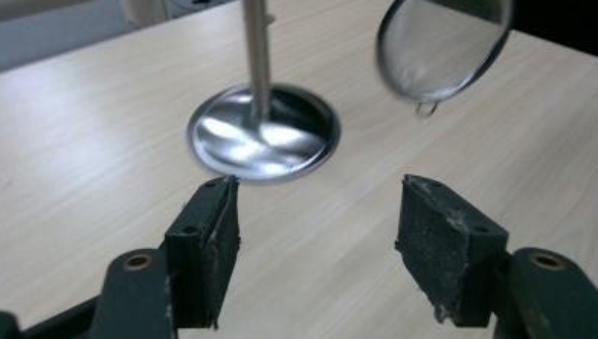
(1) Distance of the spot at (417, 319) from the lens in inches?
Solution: ~8.1 inches.
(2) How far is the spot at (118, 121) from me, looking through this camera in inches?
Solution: ~12.9 inches.
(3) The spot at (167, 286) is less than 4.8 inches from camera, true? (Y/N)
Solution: Y.
